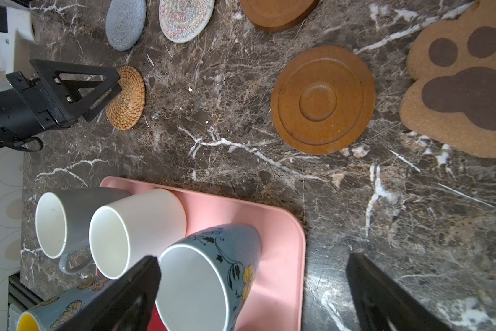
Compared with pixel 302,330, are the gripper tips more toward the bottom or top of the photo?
Top

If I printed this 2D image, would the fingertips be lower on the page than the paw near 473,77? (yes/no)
Yes

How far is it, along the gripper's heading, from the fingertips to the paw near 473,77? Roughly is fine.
Approx. 5 in

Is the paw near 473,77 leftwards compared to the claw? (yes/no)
No

